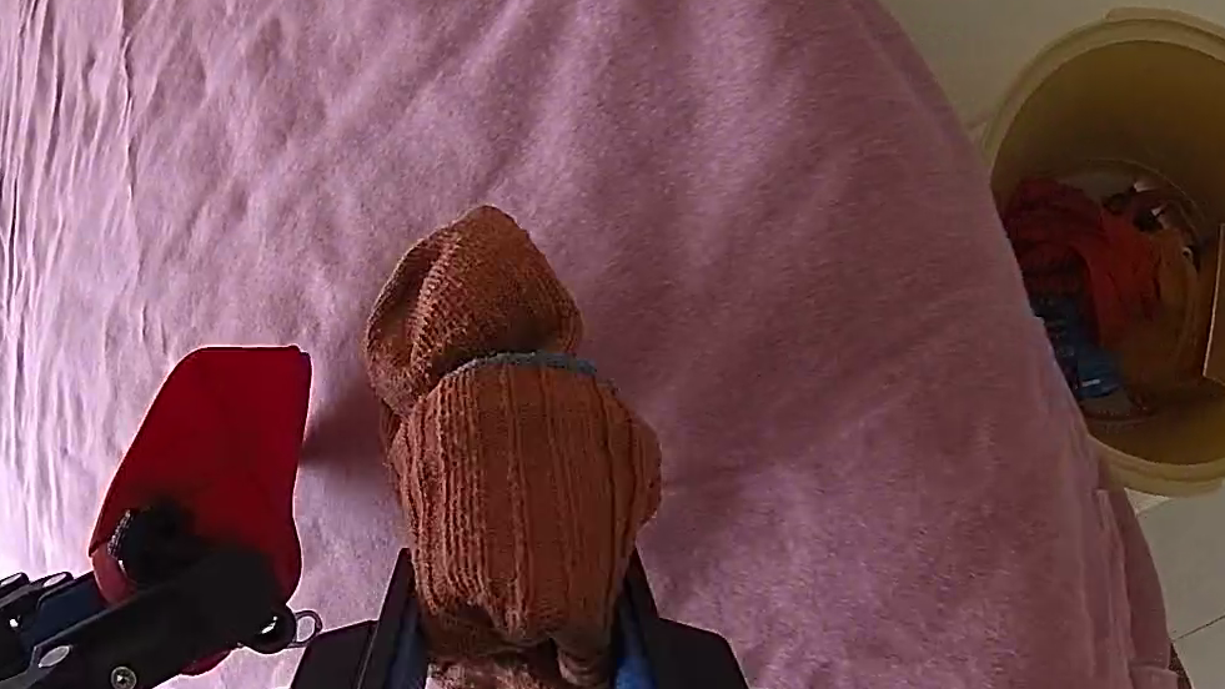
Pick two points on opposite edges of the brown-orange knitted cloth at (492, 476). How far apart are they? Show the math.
Actual size ≈ 3.9 cm
Endpoints: (398, 498), (655, 440)
Size in pixels = √((655 - 398)² + (498 - 440)²) = 263 px
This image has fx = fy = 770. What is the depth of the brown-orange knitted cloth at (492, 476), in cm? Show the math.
Distance = focal length · actual size / size in pixels = 770 · 3.9 / 263 = 11.4 cm
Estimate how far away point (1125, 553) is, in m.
0.229
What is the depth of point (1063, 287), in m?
0.509
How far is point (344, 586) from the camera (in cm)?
31.2
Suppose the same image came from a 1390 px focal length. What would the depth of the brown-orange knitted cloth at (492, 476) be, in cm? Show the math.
Distance = focal length · actual size / size in pixels = 1390 · 3.9 / 263 = 20.6 cm
